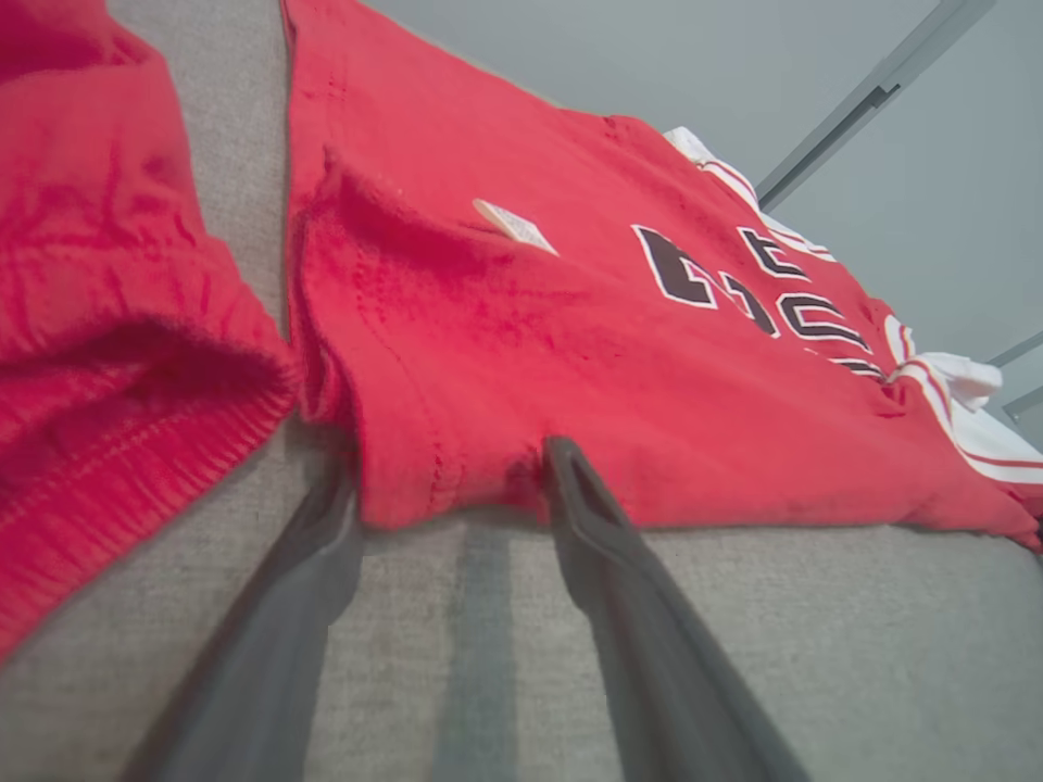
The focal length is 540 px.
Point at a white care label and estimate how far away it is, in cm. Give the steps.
Location: (513, 221)
Opposite edges: (473, 206), (550, 244)
Span in pixels = √((550 − 473)² + (244 − 206)²) = 86 px
Physical span ≈ 3.1 cm
Depth = focal length × physical span / span in pixels = 540 × 3.1 / 86 = 19.5 cm
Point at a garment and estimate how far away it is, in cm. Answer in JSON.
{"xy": [551, 286], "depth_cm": 15.3}
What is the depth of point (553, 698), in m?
0.103
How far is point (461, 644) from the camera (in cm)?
9.9
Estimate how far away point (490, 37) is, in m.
0.565
